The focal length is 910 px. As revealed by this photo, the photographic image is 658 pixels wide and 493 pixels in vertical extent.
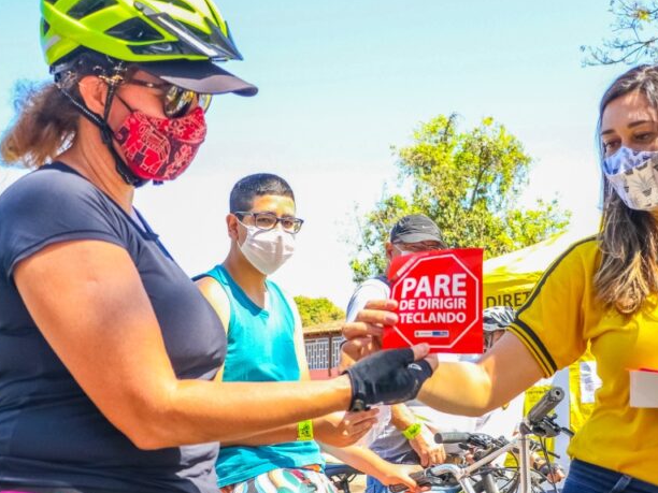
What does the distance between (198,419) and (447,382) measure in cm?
105

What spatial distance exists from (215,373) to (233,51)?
658 mm

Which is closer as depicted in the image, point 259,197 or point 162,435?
point 162,435

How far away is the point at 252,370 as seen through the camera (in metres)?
3.57

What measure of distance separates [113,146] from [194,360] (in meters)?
0.46

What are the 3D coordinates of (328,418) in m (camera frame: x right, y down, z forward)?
(0.00, 0.57, 3.03)

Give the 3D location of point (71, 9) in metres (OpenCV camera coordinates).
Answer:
(-0.50, -0.47, 1.85)

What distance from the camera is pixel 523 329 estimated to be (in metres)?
2.50

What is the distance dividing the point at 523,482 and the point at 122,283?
337 cm

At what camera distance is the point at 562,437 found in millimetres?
7921

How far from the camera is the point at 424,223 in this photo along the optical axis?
226 inches

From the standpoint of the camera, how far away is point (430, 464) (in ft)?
16.6

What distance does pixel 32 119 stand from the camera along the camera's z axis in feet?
6.24

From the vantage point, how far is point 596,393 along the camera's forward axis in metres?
2.45

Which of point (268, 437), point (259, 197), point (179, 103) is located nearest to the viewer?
point (179, 103)

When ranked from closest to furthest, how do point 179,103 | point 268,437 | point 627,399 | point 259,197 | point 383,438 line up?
point 179,103 < point 627,399 < point 268,437 < point 259,197 < point 383,438

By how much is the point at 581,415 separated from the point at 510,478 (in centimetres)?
235

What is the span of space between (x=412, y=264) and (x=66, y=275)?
0.83m

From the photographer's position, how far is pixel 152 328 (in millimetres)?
1528

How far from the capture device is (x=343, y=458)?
4.64m

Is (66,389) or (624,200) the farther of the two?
(624,200)

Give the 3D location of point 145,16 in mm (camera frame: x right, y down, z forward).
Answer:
(-351, -442, 1796)

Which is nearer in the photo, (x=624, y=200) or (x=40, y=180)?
(x=40, y=180)
